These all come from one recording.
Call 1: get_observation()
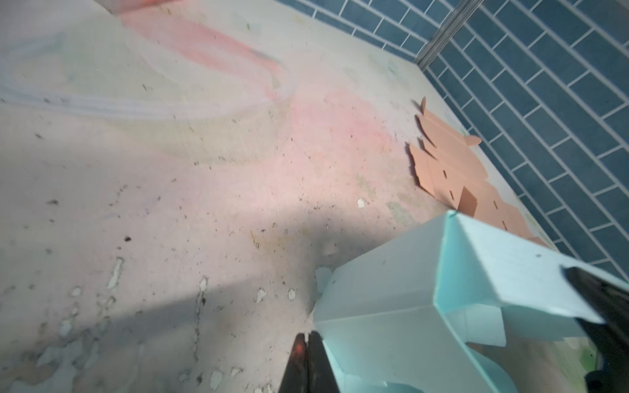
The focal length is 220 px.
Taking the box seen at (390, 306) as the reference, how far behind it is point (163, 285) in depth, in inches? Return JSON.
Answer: {"estimate_in": 1.5}
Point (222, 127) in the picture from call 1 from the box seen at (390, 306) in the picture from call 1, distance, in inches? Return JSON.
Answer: {"estimate_in": 7.8}
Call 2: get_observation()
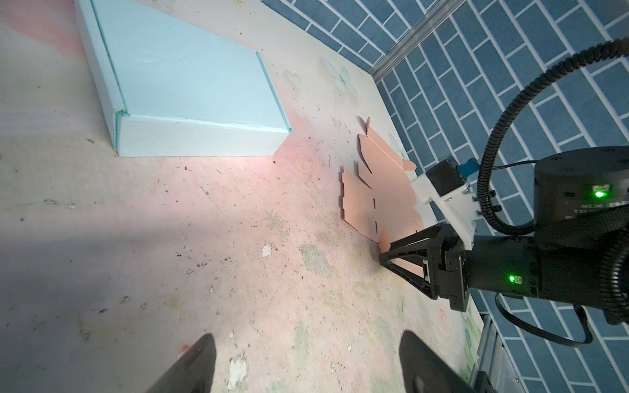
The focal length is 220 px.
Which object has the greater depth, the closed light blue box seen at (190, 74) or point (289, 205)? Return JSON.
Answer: {"estimate": "point (289, 205)"}
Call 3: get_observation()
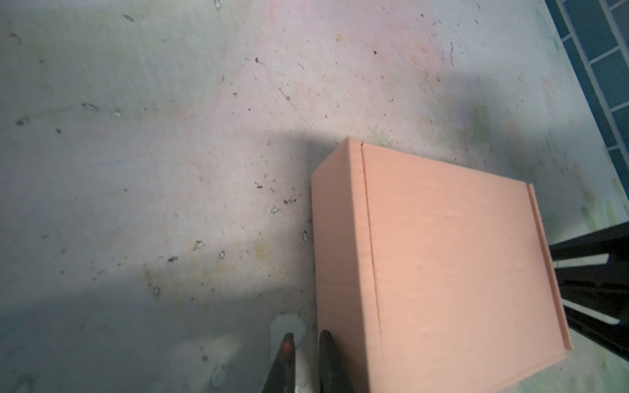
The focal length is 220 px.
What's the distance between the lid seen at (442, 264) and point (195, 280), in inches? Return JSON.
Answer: {"estimate_in": 4.6}
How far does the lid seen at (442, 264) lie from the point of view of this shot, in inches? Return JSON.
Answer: {"estimate_in": 4.2}
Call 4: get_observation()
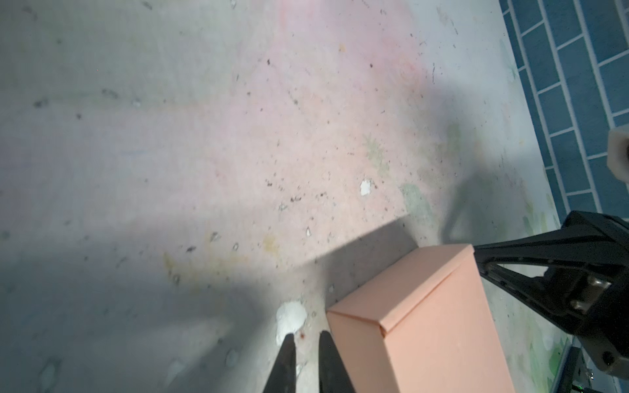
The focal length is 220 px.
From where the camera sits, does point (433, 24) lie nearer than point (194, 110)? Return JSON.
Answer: {"estimate": false}
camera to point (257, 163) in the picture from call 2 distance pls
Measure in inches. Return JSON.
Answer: {"estimate_in": 9.9}
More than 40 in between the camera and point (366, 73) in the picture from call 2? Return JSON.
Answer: {"estimate": false}
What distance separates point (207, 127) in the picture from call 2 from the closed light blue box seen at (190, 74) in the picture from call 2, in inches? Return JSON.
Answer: {"estimate_in": 1.8}
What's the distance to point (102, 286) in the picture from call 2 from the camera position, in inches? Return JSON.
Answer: {"estimate_in": 5.3}
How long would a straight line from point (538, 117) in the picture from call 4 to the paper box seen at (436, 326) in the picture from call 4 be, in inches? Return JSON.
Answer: {"estimate_in": 25.7}
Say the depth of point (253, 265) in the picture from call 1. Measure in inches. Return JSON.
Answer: {"estimate_in": 6.3}
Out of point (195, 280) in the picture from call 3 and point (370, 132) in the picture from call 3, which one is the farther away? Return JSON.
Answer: {"estimate": "point (370, 132) in the picture from call 3"}
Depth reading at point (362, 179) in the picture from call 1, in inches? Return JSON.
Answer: {"estimate_in": 10.6}
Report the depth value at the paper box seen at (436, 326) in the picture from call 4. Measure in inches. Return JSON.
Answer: {"estimate_in": 4.6}
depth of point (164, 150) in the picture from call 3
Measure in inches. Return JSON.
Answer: {"estimate_in": 4.1}
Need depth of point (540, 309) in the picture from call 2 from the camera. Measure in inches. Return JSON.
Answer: {"estimate_in": 20.4}
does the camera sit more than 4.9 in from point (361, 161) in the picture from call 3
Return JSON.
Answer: {"estimate": false}
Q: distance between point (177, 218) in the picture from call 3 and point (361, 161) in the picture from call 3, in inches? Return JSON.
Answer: {"estimate_in": 3.4}
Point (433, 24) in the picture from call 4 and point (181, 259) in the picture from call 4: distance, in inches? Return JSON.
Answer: {"estimate_in": 14.5}
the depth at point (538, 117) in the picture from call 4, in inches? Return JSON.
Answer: {"estimate_in": 19.7}
